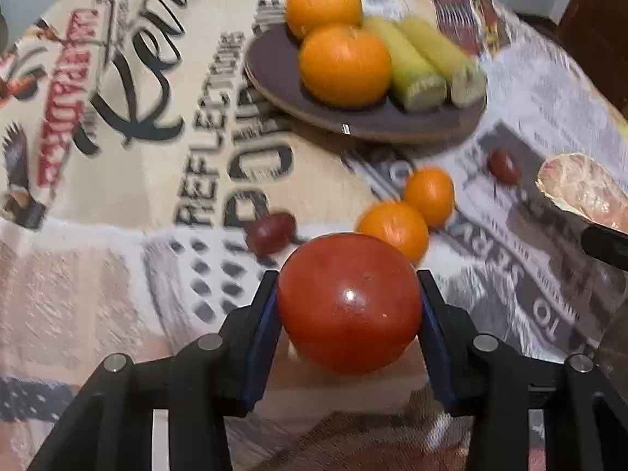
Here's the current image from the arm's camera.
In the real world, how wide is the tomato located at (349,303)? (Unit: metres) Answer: 0.042
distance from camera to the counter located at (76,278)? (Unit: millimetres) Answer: 131
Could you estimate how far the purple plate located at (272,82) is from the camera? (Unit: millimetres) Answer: 217
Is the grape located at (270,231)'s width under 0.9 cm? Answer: no
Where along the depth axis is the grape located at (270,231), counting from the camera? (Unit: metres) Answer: 0.161
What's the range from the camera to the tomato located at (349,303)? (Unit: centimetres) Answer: 8.7
